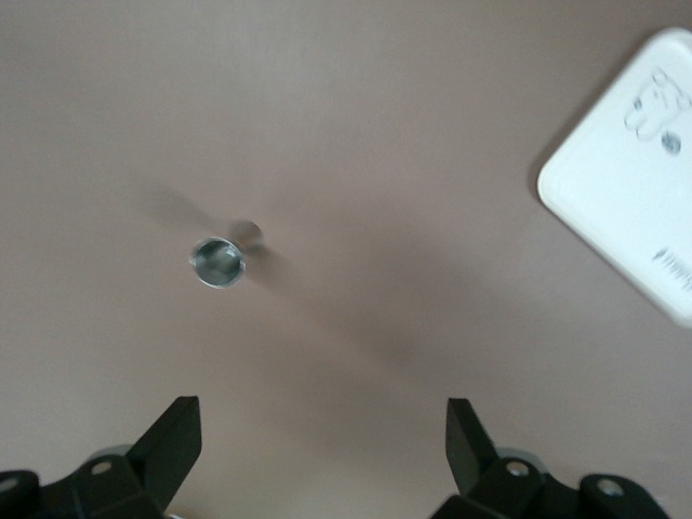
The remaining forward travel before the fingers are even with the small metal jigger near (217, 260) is 23.9cm.
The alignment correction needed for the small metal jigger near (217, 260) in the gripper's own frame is 11.5cm left and 4.5cm up.
